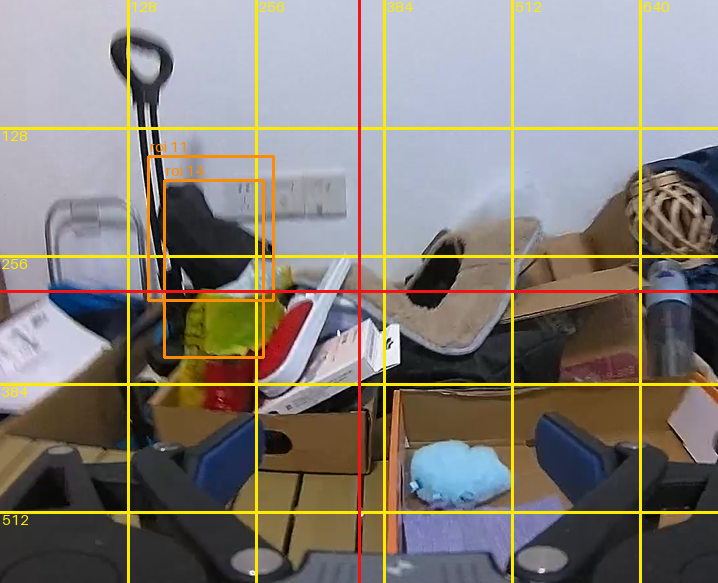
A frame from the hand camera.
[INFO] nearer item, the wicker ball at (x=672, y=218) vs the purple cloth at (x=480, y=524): purple cloth
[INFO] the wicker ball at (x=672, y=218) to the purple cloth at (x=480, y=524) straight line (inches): 29.3
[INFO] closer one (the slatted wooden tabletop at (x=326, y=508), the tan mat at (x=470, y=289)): slatted wooden tabletop
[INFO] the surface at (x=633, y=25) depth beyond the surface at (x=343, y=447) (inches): 15.1
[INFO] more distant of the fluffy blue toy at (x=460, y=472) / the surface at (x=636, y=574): fluffy blue toy at (x=460, y=472)
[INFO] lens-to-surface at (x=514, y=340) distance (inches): 20.3
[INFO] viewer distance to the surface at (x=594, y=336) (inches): 24.1
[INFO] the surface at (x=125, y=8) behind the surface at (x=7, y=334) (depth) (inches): 4.8
